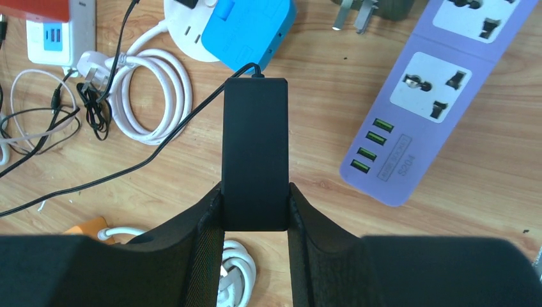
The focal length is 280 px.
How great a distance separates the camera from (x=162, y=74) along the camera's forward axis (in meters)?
0.27

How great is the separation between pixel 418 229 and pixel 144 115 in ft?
0.94

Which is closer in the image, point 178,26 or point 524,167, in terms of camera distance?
point 524,167

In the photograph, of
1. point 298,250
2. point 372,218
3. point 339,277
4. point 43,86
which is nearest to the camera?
point 339,277

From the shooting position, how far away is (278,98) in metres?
0.13

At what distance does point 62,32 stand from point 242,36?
231mm

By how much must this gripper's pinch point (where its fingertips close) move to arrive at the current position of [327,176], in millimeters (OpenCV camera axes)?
(55, 1, 80)

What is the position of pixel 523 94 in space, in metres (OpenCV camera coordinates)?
(0.161, -0.036, 0.172)

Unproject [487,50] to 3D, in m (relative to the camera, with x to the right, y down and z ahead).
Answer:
(0.123, -0.057, 0.152)

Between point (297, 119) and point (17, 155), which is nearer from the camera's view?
point (297, 119)

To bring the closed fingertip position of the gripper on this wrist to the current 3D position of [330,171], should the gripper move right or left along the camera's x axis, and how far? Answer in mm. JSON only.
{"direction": "right", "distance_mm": 57}

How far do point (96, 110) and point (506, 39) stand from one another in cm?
37.1

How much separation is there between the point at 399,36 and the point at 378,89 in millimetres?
39

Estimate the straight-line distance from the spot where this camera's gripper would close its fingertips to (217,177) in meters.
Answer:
0.13

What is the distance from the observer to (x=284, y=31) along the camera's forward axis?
193 mm

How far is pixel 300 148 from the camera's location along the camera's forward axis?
235mm

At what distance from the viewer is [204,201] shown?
11.2 centimetres

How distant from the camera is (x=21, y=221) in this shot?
1.428 feet

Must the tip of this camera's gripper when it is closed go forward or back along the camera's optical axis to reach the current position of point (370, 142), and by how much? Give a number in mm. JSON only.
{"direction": "forward", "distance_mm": 35}

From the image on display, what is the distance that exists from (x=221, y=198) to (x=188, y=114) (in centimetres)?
16.8

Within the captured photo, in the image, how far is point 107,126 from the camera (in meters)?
0.32

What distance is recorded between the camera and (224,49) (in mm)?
202

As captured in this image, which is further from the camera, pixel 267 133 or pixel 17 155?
pixel 17 155

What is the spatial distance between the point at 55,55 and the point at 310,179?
310 millimetres

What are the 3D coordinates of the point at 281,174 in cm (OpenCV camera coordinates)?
(0.6, 1.0, 12.1)

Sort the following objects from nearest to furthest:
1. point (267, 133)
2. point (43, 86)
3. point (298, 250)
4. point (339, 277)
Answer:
point (339, 277), point (298, 250), point (267, 133), point (43, 86)

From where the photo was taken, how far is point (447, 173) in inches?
7.65
